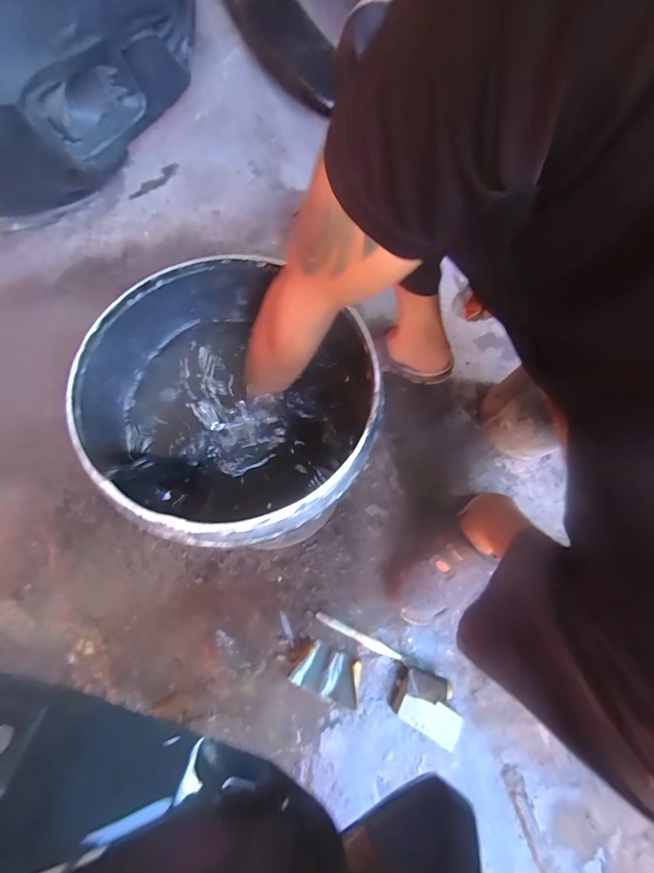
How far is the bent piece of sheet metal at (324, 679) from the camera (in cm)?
59.5
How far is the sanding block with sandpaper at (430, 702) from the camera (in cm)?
58.2
